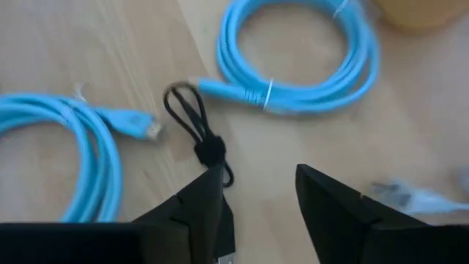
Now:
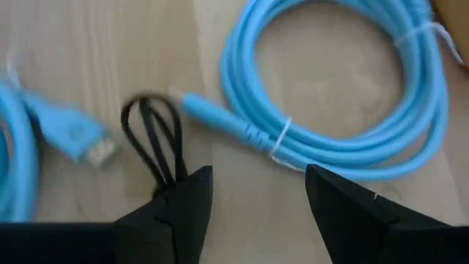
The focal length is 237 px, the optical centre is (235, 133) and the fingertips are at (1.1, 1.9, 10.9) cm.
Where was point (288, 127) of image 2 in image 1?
[271, 86]
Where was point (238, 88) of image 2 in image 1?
[232, 68]
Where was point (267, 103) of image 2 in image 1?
[255, 74]
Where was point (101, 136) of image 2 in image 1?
[151, 120]
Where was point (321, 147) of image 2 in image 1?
[297, 93]
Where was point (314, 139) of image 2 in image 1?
[291, 90]
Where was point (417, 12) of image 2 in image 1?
out of view
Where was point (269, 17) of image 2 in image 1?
[242, 17]
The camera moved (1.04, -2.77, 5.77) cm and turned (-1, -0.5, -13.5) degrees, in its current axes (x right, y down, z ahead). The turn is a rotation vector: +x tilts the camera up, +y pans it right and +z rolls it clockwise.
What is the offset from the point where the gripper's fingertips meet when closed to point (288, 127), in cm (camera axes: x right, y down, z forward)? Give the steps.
Match in image 1: (271, 86)
Lens distortion: small
Corrected for the turn = (271, 86) rotated by (1, 0.5, 13.5) degrees = (284, 92)
Shift in y = 92 - 127 = -35 px
Pixels from centre = 92 - 133 = -41 px
Depth = (focal length · move down - pixels from centre · move ahead) / shift = (237 · (-2.77) - (-41) · 5.77) / (-35) = (-656.49 - (-236.57)) / (-35) = -419.92 / (-35) = 12.0 cm
Right of the camera = (x - centre x) · depth / focal length = (288 - 235) · 12.0 / 237 = 2.7 cm
Down from the camera = (y - centre y) · depth / focal length = (127 - 133) · 12.0 / 237 = -0.3 cm
Offset = (right, down, depth) - fingertips = (2.7, -0.3, 12.0) - (1.1, 1.9, 10.9) = (1.6, -2.2, 1.1) cm
Between the fingers? no
